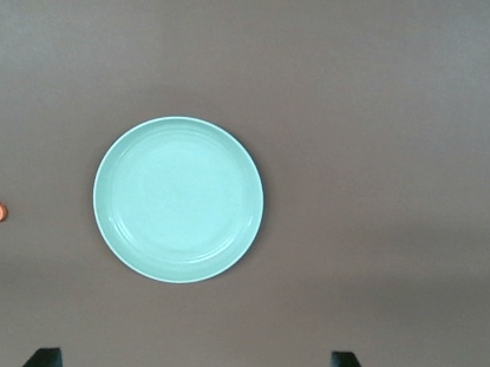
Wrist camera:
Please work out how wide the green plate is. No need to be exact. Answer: 20 cm wide.
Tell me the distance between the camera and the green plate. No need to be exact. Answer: Its depth is about 55 cm.
